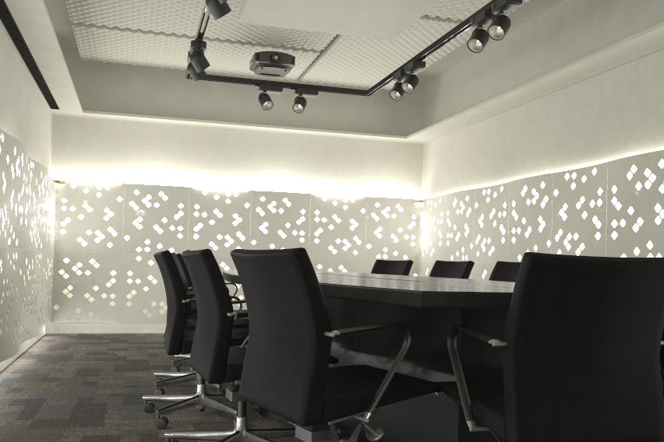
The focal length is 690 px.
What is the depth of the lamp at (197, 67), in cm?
450.7
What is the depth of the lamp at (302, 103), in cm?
537.0
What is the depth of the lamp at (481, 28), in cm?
370.4
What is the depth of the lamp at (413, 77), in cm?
462.5
